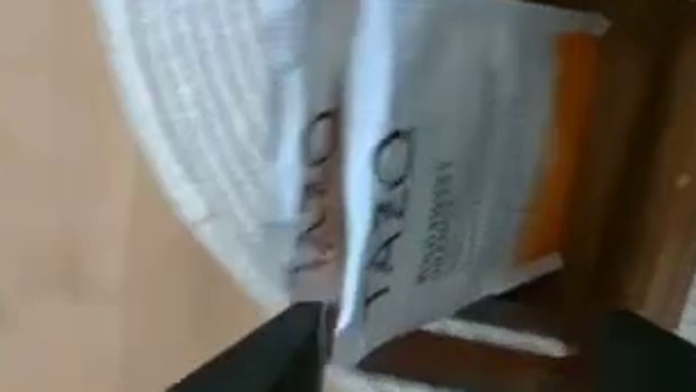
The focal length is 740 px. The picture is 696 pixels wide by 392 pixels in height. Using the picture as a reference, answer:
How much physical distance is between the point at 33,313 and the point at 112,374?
0.105ft

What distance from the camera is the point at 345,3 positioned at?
0.115m

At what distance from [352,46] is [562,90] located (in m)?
0.055

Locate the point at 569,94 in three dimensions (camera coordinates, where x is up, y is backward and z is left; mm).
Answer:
(21, -152, -46)

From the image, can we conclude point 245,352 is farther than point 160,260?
No

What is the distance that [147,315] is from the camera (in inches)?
9.17

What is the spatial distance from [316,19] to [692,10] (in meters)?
0.075

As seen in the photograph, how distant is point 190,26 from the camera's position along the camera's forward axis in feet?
0.666

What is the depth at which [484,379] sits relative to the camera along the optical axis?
0.472 ft

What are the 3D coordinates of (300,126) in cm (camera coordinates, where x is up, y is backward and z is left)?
(1.1, -12.0, 0.7)

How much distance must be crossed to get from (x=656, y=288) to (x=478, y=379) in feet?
0.128

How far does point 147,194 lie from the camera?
0.221 m

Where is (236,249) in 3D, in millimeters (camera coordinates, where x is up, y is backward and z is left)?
(-16, -217, 32)

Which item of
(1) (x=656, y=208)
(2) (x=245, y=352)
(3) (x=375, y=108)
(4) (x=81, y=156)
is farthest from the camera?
(4) (x=81, y=156)

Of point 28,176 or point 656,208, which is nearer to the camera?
point 656,208

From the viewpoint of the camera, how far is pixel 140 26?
0.206 metres

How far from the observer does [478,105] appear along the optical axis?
0.131 meters

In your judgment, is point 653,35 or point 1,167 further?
point 1,167

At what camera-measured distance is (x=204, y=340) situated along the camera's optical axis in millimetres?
231

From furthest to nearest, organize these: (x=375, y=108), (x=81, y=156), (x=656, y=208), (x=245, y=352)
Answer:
(x=81, y=156) > (x=656, y=208) > (x=375, y=108) > (x=245, y=352)

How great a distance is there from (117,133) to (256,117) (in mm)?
44

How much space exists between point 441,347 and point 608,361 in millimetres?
55

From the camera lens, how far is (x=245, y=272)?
8.60 inches
